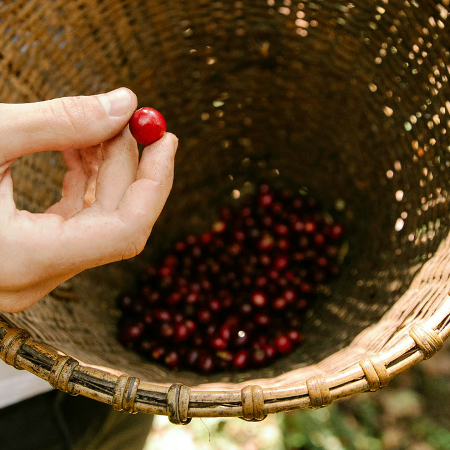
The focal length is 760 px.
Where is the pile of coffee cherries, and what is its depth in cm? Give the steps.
Pixel: (234, 286)
Edges: (136, 351), (332, 219)
Apparent span = √((332 − 136)² + (351 − 219)²) = 236 px
Actual span ≈ 15.3 cm
Depth = focal length × actual span / apparent span = 760 × 15.3 / 236 = 49.3 cm
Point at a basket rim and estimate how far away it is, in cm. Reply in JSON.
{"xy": [316, 385], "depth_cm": 29.7}
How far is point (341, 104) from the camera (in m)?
0.476
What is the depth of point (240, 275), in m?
0.503
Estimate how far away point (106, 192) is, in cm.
30.5
